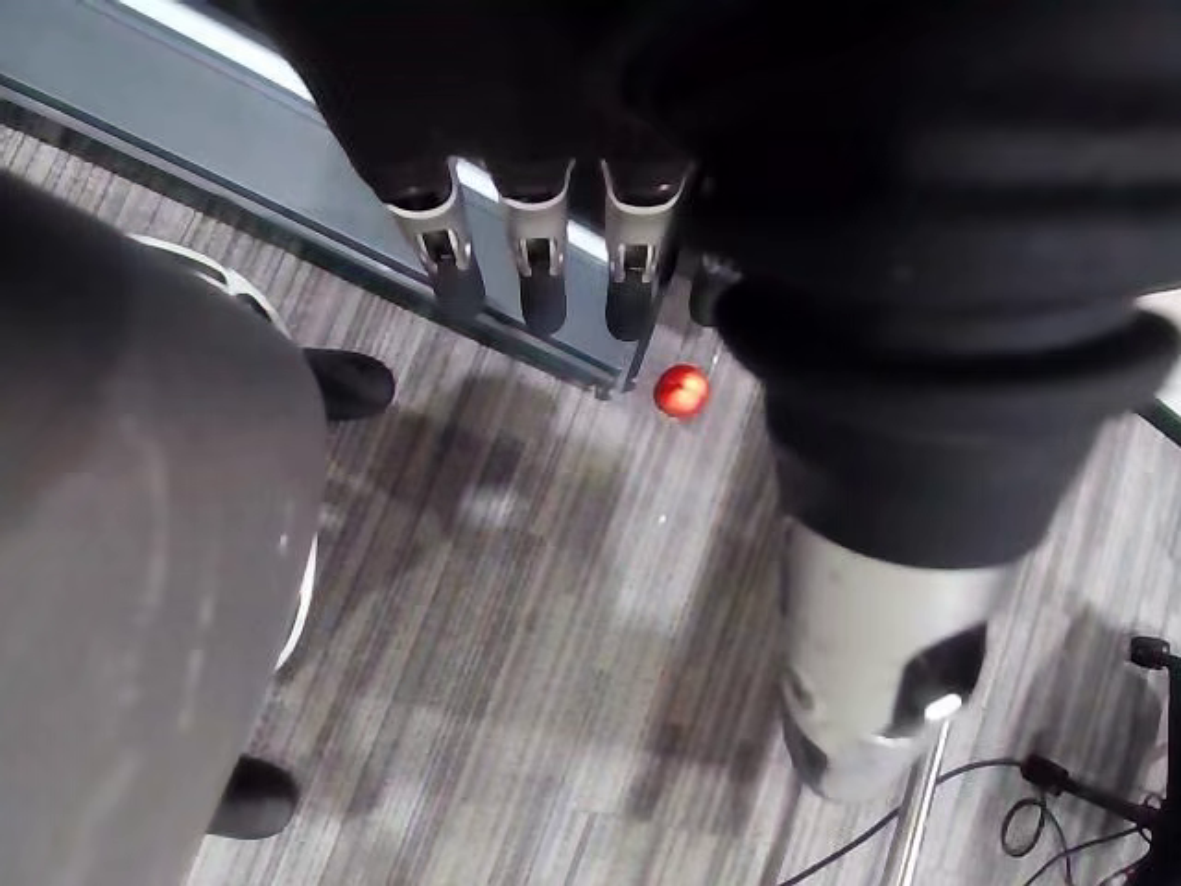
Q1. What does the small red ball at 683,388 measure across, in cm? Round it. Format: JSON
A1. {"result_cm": 5}

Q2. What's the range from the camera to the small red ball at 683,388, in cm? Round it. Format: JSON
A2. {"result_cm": 61}

